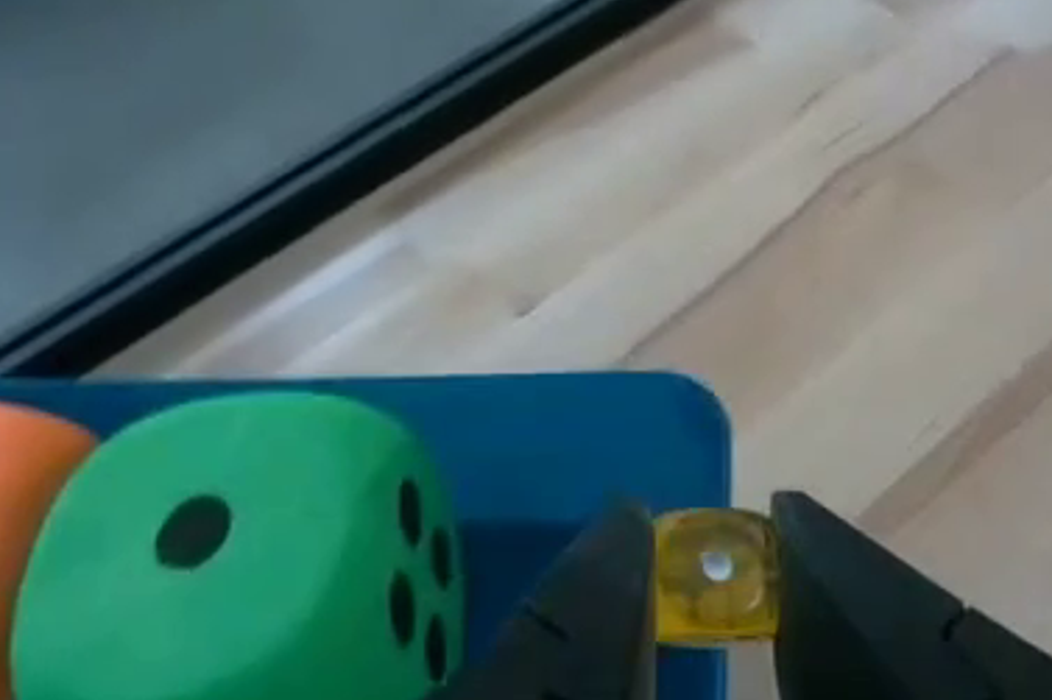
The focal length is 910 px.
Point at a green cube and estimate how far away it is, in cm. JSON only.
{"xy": [244, 589], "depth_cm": 18.5}
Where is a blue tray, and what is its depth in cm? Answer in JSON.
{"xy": [548, 444], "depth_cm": 23.3}
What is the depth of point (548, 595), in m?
0.08
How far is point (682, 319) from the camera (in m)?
0.31
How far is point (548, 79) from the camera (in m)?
0.39
